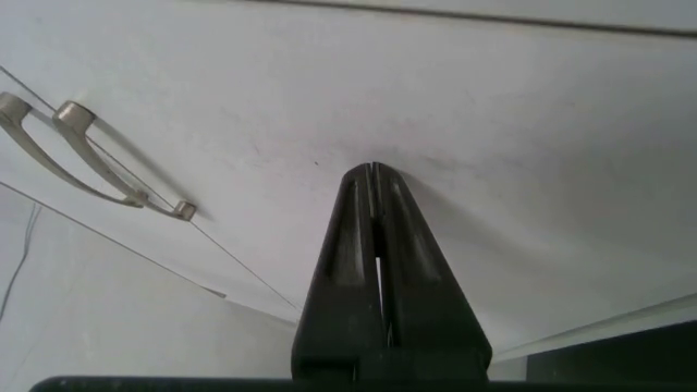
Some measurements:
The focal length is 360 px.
Prompt: Estimate the camera's range to the spot at pixel column 263, row 139.
Response: 17.1 cm.

Prompt: Tell me if the spot at pixel column 269, row 129 is farther away than the spot at pixel column 289, row 185.
Response: No.

Prompt: How far off is the spot at pixel column 219, row 84 from whoever took this picture?
Response: 14.1 cm.

Prompt: Distance of the spot at pixel column 282, row 137 from camera < 7.2 cm?
Response: No.

Prompt: Tell me if the spot at pixel column 313, row 154 is nearer to the camera than 40 cm.
Response: Yes.

